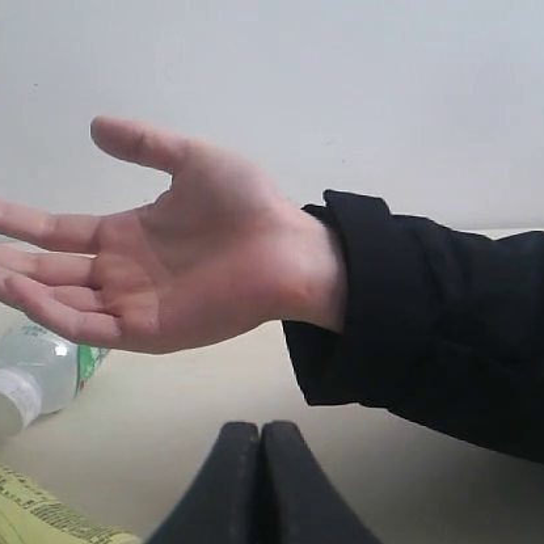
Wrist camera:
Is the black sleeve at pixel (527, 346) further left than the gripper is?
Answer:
No
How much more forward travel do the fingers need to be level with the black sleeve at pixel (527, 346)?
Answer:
135 millimetres in the pointing direction.
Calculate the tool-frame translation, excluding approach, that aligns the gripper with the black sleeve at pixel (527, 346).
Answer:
The gripper should go 112 millimetres to the right and 41 millimetres down.
